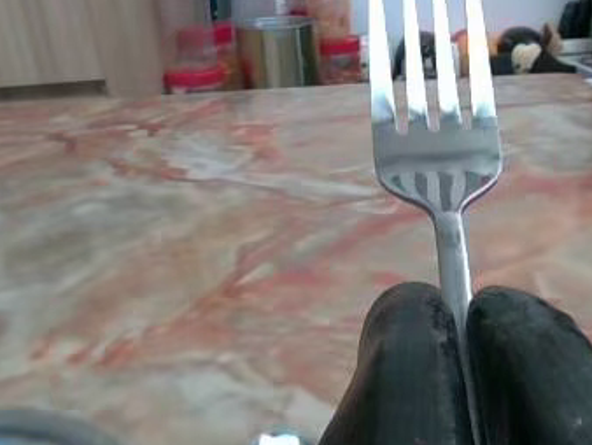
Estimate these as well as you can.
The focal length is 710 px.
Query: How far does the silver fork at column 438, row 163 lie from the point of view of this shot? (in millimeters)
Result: 126 mm, roughly.
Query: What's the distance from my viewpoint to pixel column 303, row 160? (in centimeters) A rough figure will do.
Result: I'd estimate 60 cm.
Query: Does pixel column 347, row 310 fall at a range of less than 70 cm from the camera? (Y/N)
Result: Y.
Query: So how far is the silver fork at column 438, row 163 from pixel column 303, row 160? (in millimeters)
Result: About 480 mm.
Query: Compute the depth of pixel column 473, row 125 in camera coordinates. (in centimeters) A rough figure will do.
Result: Depth: 13 cm.
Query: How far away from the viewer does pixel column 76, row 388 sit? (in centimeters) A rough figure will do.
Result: I'd say 34 cm.
